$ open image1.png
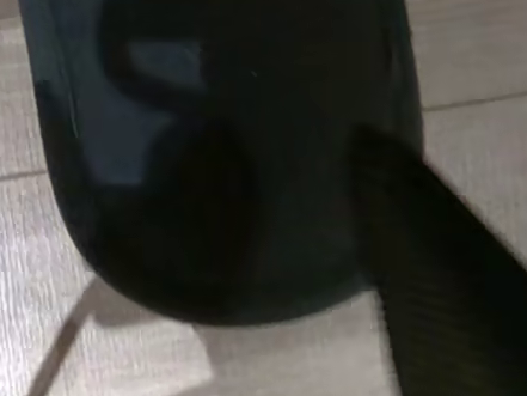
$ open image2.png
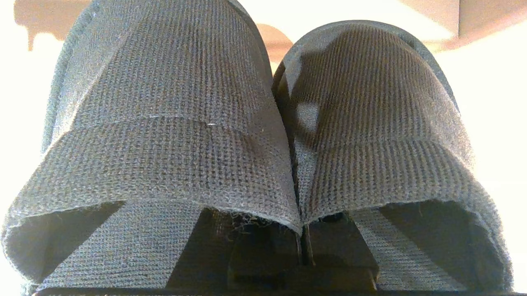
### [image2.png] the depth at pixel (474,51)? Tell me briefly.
Roughly 371 millimetres.

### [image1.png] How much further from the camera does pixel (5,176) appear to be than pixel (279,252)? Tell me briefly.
Close to 95 millimetres.

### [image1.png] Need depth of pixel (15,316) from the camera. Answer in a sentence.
I'd say 244 millimetres.

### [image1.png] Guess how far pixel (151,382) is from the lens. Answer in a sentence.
The depth is 257 millimetres.

